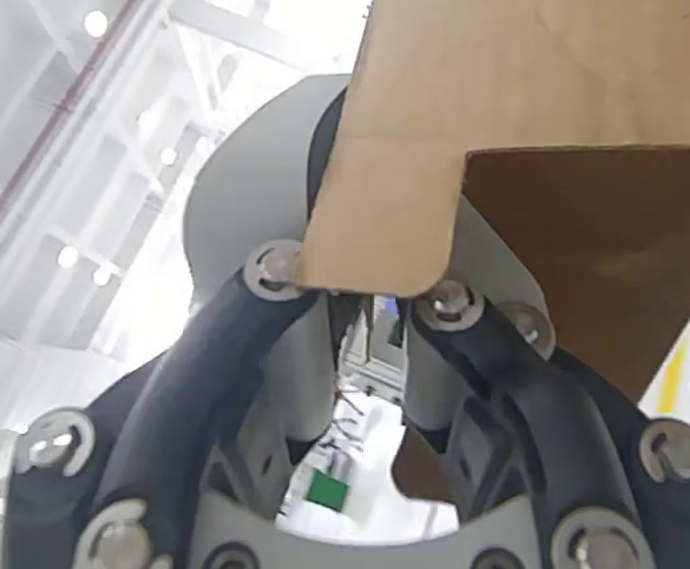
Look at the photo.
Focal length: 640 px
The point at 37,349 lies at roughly 8152mm from the camera.
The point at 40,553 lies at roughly 74mm from the camera.
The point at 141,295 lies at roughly 9030mm from the camera.
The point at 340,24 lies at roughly 7465mm from the camera.
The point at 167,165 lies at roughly 8616mm from the camera.
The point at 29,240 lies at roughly 7562mm from the camera.
